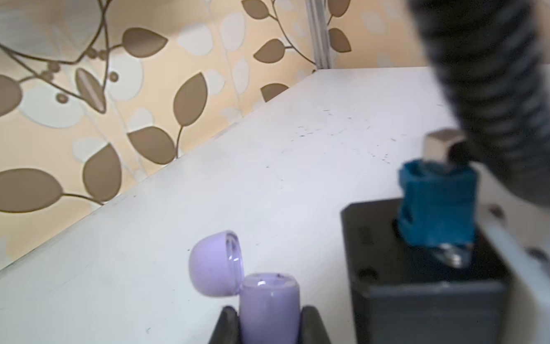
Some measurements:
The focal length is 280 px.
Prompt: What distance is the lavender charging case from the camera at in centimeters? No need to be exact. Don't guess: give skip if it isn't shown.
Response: 8 cm

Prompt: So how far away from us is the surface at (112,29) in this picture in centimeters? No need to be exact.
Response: 48 cm

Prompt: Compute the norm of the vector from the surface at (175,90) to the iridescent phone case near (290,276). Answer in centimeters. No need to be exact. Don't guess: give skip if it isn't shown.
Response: skip

